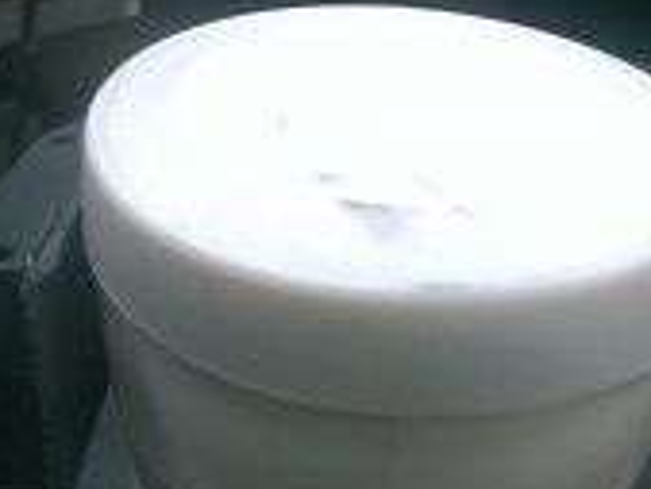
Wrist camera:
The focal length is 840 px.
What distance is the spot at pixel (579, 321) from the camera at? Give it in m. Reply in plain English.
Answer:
The camera is separated from the spot at pixel (579, 321) by 0.064 m.
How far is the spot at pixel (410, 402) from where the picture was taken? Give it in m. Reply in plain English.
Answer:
The distance between the lens and the spot at pixel (410, 402) is 0.063 m.
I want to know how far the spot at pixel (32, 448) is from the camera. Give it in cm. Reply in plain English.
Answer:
The spot at pixel (32, 448) has a depth from the camera of 7.8 cm.
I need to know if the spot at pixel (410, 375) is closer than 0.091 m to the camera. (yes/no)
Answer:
Yes
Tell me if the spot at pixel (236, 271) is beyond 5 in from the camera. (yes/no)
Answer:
No
